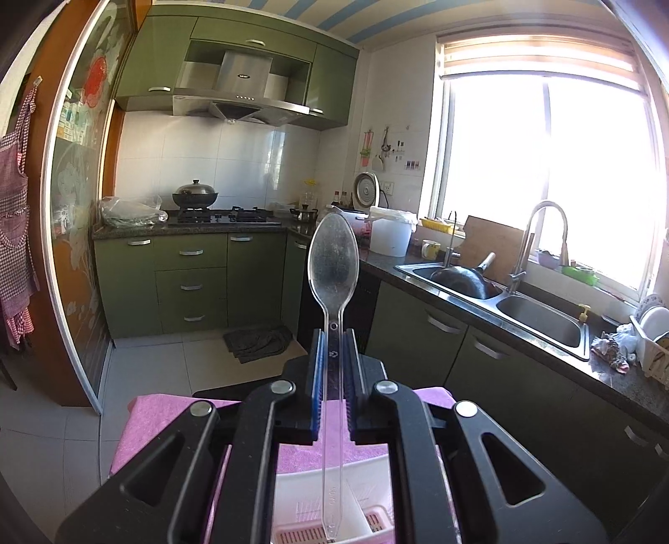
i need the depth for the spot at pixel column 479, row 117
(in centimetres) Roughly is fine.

113 cm

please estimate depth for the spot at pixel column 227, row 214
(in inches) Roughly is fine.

67 in

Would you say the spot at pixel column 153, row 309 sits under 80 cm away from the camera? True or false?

False

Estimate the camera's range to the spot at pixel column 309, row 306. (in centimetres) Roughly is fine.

150 cm

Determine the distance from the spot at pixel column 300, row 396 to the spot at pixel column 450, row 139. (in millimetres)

1703 mm

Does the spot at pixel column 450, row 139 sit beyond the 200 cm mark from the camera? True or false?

False

